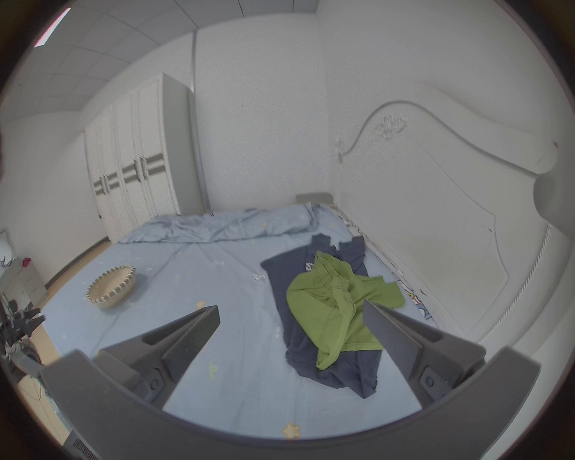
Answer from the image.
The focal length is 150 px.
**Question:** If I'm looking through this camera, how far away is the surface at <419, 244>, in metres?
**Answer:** 0.418 metres.

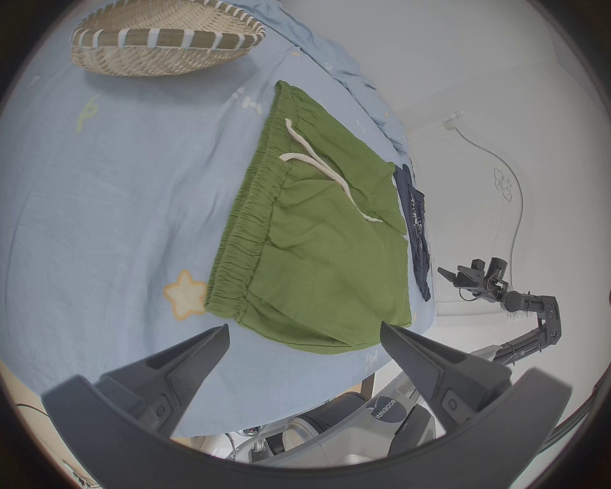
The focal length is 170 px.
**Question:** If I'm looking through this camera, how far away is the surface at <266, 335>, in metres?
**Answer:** 0.130 metres.

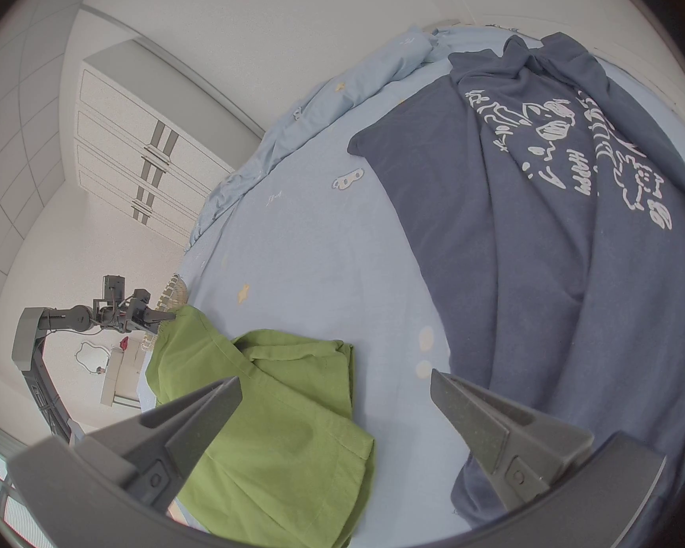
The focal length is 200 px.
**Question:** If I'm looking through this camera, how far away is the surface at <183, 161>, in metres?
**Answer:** 1.092 metres.

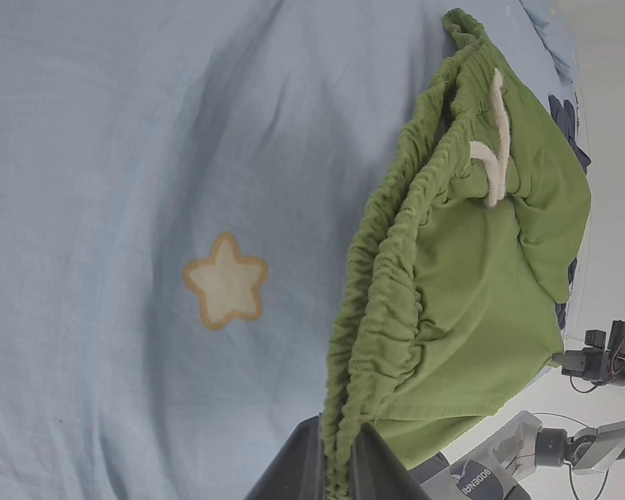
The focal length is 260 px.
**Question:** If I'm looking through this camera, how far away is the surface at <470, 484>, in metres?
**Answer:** 0.187 metres.

